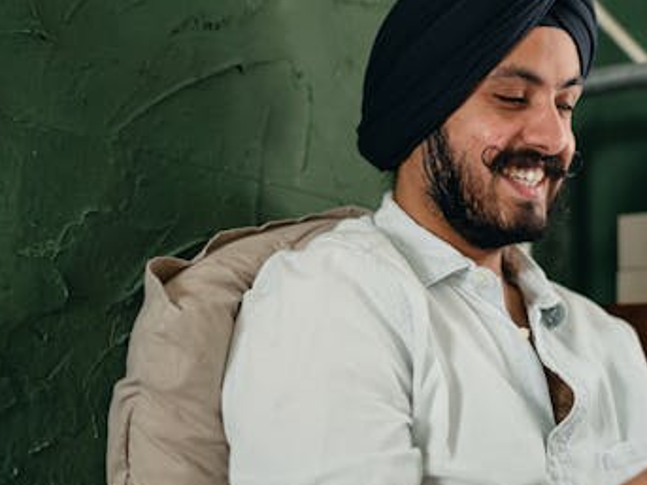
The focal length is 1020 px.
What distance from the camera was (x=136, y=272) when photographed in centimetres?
120

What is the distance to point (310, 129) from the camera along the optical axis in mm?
1482

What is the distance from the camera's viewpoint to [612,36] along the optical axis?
1960 millimetres

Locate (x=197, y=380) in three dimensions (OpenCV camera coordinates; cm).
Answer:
(-12, 13, 101)

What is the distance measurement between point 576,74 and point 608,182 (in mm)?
832

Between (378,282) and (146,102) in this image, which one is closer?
(378,282)

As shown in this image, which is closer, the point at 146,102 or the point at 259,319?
the point at 259,319

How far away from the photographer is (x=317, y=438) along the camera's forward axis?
89 centimetres

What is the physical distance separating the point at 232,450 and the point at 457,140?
0.45 m

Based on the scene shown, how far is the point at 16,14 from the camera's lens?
1078 millimetres

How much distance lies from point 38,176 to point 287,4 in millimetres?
508

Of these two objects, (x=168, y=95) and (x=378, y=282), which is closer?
(x=378, y=282)

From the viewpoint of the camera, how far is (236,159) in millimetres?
1345

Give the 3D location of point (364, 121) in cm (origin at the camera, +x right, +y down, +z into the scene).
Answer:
(5, -15, 126)

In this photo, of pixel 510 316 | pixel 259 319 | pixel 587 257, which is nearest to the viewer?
pixel 259 319

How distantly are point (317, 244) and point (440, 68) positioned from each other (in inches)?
10.1

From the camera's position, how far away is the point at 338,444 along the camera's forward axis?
885mm

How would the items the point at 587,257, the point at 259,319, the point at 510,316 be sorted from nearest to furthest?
the point at 259,319, the point at 510,316, the point at 587,257

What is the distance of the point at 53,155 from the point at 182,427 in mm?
334

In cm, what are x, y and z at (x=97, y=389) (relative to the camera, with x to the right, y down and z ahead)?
(-25, 16, 115)

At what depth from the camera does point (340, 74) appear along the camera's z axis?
155cm

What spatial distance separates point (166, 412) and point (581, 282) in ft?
3.95

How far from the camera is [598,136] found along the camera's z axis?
2014mm
